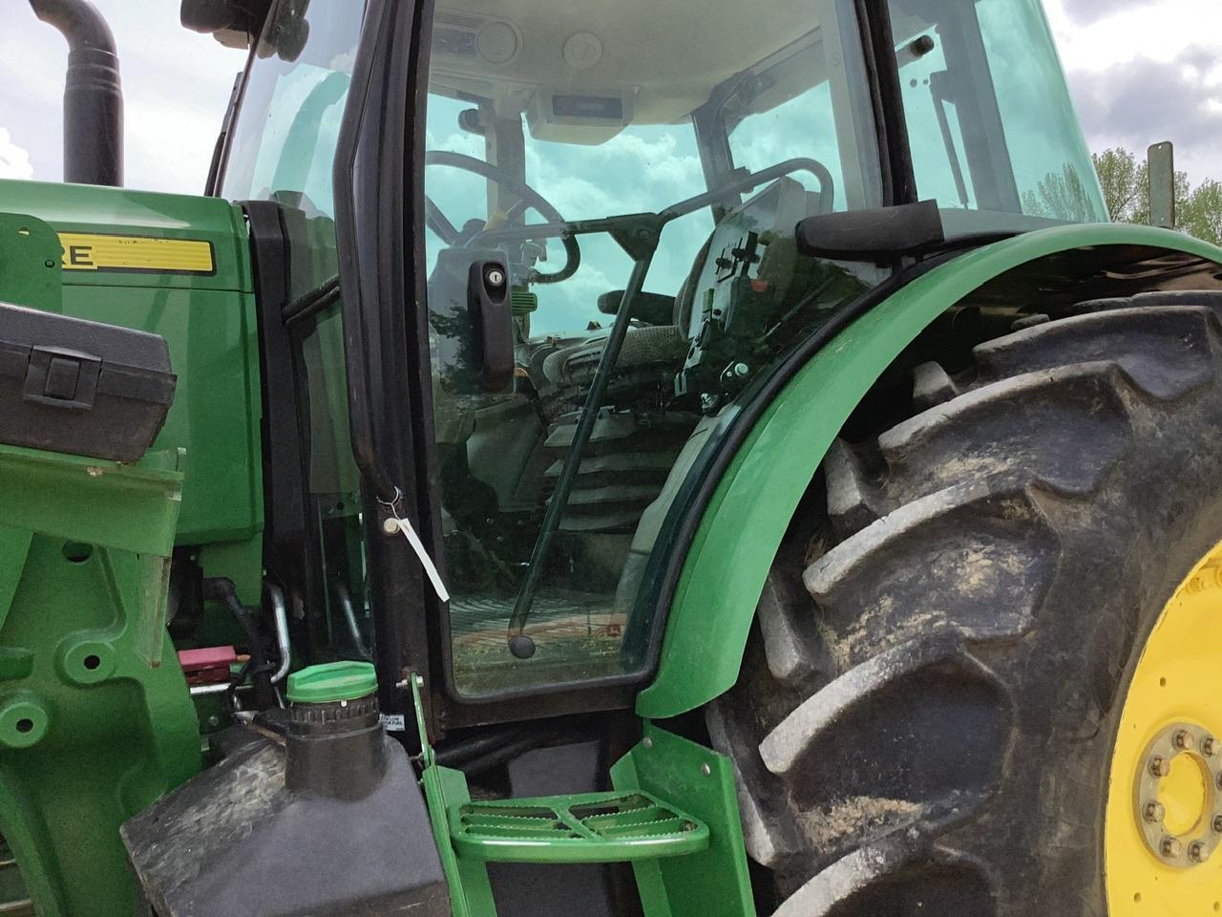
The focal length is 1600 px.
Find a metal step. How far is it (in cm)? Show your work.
Location: (576, 830)
Edge pixels: (451, 830), (707, 828)
Size in the image = √((707 - 451)² + (830 - 828)²) = 256 px
True size ≈ 33.2 cm
Depth = focal length · true size / size in the image = 1600 · 33.2 / 256 = 207.5 cm
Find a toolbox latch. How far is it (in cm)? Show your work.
Location: (61, 378)
Edge pixels: (26, 373), (96, 382)
Size in the image = √((96 - 26)² + (382 - 373)²) = 71 px
True size ≈ 7.9 cm
Depth = focal length · true size / size in the image = 1600 · 7.9 / 71 = 178.0 cm
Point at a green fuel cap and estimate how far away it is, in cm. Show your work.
Location: (331, 682)
Edge pixels: (288, 689), (376, 676)
Size in the image = √((376 - 288)² + (689 - 676)²) = 89 px
True size ≈ 10.8 cm
Depth = focal length · true size / size in the image = 1600 · 10.8 / 89 = 194.2 cm
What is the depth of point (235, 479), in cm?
249.9
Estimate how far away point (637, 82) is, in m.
2.359
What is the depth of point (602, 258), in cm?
228.0
